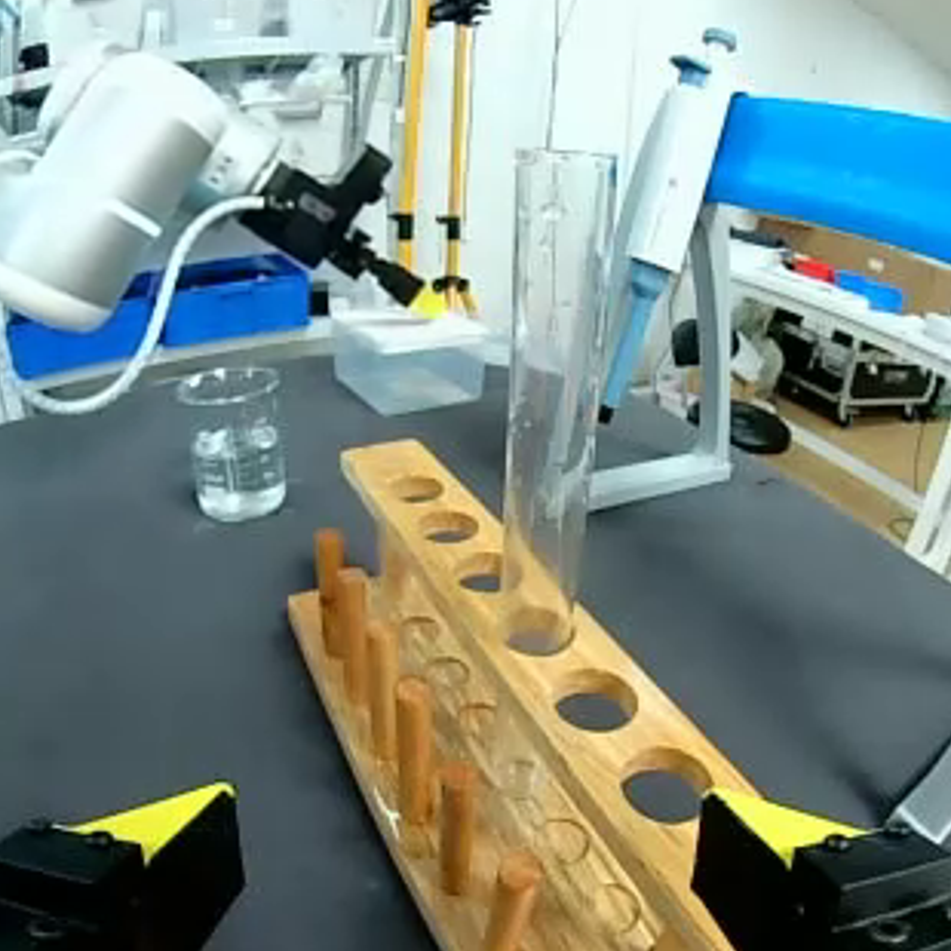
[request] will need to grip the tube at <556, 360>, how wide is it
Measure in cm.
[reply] 1.9
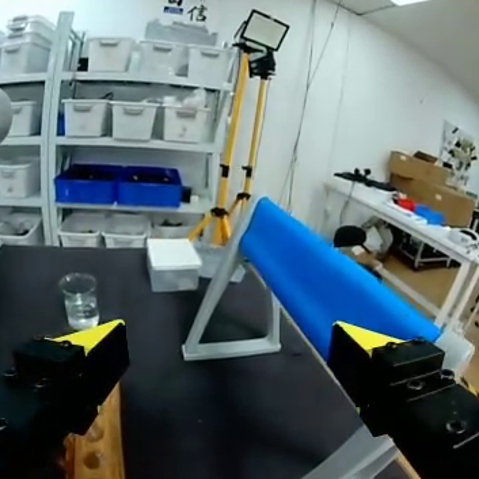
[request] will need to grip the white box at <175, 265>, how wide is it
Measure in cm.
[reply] 10.9
